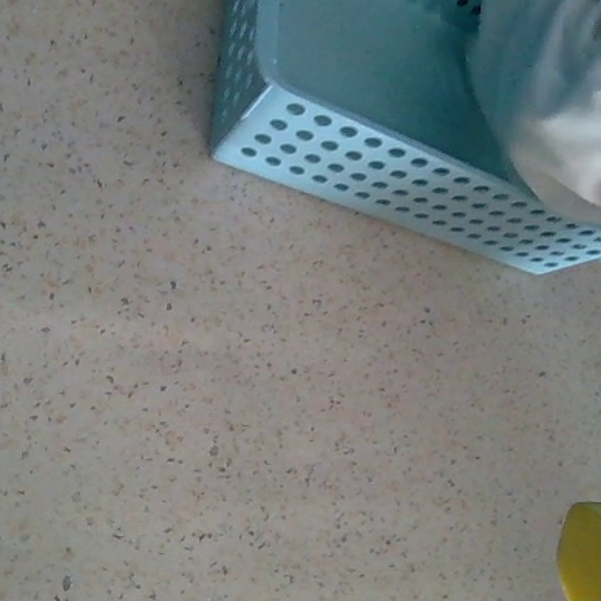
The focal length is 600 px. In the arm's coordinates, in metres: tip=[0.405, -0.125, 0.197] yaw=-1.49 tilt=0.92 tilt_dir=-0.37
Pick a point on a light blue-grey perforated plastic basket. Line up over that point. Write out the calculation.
Light blue-grey perforated plastic basket: pixel (326, 132)
Going straight down, the gripper lands at: (40, 516)
Gap right in the picture ≈ 0.102 m
Gap up in the picture ≈ 0.178 m
Picture right, in the arm's axes = (cos(yaw), sin(yaw)) = (cos(-1.49), sin(-1.49)) = (0.081, -0.997)
Picture up, in the arm's axes = (-sin(yaw), cos(yaw)) = (0.997, 0.081)
Move = gap right · picture right + gap up · picture up = 0.102 · (0.081, -0.997) + 0.178 · (0.997, 0.081) = (0.186, -0.087) m
Goal = tip + move = (0.405, -0.125) + (0.186, -0.087) = (0.591, -0.212) m
Distance to move = √(0.186² + (-0.087)²) = 0.205 m
Lined up to begin with (within 0.02 m)? 0.205 ≥ 0.02, so no
